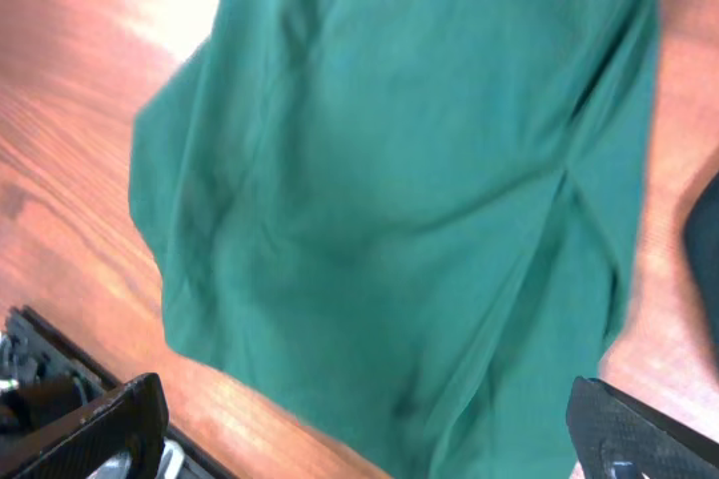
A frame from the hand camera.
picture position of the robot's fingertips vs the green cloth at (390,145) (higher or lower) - lower
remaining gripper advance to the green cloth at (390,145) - 0.284 m
